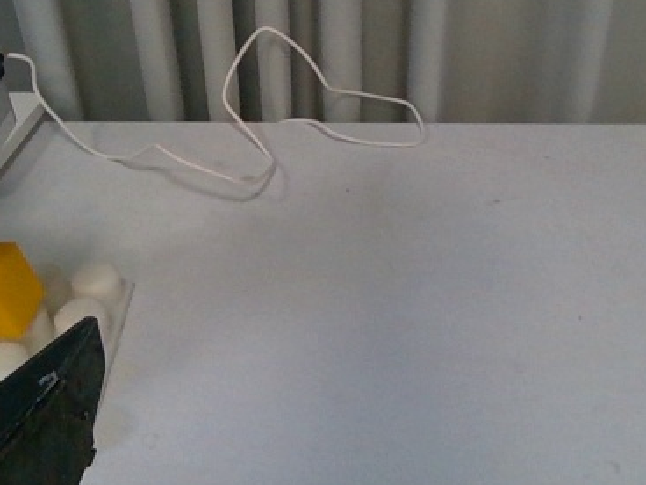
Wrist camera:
how far is point (85, 292) from point (160, 60) in real life about 27.9 centimetres
how far away is point (9, 48) from point (88, 238) about 27.2 centimetres
Less than 30 centimetres between the lens and point (160, 60)? no
